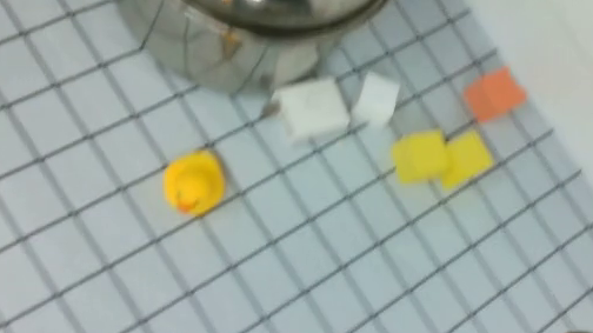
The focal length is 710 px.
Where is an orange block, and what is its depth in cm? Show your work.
Position in the image: (495, 93)
Edge pixels: (472, 110), (515, 81)
Span in pixels = sqrt((515 - 472)^2 + (110 - 81)^2) = 52 px
Real span ≈ 4.8 cm
Depth = focal length * real span / span in pixels = 710 * 4.8 / 52 = 65.5 cm
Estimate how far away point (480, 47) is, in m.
0.724
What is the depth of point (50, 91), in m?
0.569
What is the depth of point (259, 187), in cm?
60.4
